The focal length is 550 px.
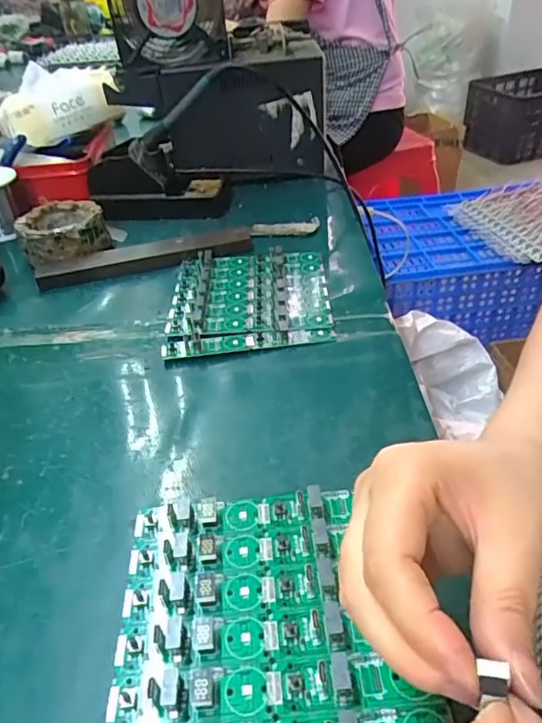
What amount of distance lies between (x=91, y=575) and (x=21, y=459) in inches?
4.26

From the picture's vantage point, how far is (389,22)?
4.813ft

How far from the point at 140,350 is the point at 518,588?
33.5cm

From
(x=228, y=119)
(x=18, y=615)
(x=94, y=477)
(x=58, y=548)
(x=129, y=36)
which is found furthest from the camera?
(x=228, y=119)

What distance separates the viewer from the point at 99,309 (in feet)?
1.608

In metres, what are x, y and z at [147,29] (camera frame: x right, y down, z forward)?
(-0.131, -0.353, 0.581)

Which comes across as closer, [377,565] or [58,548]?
[377,565]

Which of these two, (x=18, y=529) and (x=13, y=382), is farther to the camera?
(x=13, y=382)

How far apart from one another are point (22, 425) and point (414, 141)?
1.548 m

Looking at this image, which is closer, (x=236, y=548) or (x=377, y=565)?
(x=377, y=565)

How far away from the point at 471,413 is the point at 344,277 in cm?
64.9

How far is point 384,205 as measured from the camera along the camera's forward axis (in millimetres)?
1408

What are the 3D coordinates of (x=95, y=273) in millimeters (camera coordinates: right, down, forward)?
(-170, -85, 528)

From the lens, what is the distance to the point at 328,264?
0.527 metres

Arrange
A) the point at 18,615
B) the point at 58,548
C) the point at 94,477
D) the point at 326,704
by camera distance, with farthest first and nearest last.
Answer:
1. the point at 94,477
2. the point at 58,548
3. the point at 18,615
4. the point at 326,704

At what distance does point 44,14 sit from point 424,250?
56.40 inches

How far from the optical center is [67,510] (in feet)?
1.067

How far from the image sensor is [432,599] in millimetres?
165

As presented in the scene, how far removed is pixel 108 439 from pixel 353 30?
4.456 ft

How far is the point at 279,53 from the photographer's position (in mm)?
664

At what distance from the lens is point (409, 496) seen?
183 millimetres

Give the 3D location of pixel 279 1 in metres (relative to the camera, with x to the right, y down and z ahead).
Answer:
(0.021, -0.857, 1.300)

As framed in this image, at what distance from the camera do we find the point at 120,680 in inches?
9.25
